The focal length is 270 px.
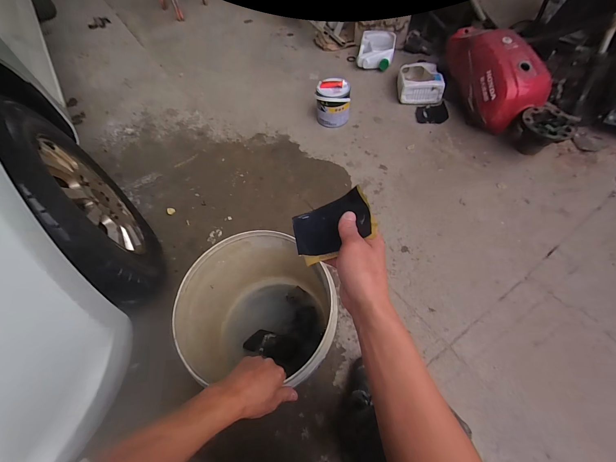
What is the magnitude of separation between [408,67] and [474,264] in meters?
1.13

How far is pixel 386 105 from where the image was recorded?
1396 millimetres

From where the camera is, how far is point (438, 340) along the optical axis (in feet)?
2.57

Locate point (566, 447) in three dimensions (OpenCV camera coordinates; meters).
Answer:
(0.608, 0.509, 0.625)

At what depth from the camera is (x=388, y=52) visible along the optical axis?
4.876 feet

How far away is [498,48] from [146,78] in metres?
1.79

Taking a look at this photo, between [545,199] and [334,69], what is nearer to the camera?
[545,199]

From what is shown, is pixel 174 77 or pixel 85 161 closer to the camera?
pixel 85 161

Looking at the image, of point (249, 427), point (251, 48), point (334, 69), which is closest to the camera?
point (249, 427)

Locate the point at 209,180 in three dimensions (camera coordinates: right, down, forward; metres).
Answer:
(-0.432, -0.220, 1.163)

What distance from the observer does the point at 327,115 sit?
126.4 cm

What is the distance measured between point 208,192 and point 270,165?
29.2 centimetres

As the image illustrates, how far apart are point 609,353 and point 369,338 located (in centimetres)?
96.8

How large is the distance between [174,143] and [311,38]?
4.167ft

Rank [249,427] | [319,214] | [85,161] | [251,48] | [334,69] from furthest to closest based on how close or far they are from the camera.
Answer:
[251,48], [334,69], [85,161], [249,427], [319,214]

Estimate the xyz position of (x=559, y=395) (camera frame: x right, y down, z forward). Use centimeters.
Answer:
(70.5, 46.1, 74.5)

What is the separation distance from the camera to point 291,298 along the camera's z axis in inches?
30.28

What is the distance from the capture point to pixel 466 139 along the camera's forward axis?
3.950 feet

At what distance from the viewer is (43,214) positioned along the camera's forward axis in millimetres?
494

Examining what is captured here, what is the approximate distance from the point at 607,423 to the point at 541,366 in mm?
166

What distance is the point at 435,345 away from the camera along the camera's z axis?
0.78 metres

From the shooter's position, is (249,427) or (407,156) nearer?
(249,427)

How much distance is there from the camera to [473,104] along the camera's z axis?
1167 millimetres
